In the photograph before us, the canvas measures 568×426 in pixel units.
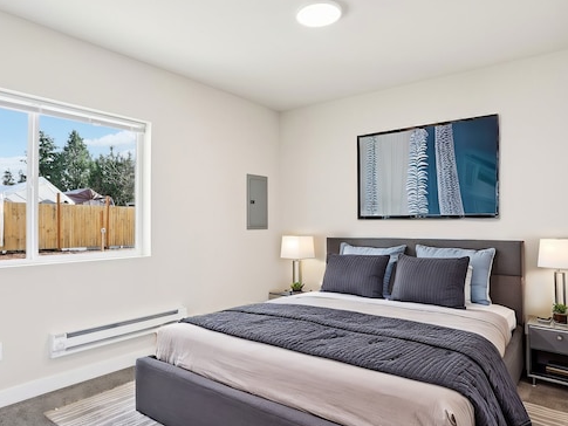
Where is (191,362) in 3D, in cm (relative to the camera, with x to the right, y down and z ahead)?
(-55, 88, 238)

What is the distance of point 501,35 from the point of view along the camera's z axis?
3223 mm

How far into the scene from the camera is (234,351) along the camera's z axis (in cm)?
223

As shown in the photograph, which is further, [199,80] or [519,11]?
[199,80]

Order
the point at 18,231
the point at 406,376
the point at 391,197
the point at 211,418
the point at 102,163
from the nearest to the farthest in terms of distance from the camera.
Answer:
the point at 406,376
the point at 211,418
the point at 18,231
the point at 102,163
the point at 391,197

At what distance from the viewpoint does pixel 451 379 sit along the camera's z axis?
177cm

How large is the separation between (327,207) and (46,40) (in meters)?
3.09

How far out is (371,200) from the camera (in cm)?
440

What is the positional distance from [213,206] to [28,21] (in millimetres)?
2173

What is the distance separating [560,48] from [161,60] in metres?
3.20

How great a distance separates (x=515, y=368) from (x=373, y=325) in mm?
1182

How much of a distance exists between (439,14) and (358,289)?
214cm

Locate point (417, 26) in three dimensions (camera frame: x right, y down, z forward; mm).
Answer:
(922, -1300, 3032)

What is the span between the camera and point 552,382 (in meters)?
3.14

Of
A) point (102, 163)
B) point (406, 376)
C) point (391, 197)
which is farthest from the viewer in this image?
point (391, 197)

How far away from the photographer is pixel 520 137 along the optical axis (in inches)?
144

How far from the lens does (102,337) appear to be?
3.11 metres

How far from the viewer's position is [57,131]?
3090 millimetres

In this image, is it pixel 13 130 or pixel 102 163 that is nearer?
pixel 13 130

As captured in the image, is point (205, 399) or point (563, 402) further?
point (563, 402)

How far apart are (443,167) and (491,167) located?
1.28ft

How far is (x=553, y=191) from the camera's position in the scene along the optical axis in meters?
3.52

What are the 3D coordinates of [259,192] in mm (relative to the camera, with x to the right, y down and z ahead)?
(-292, -234, 4815)
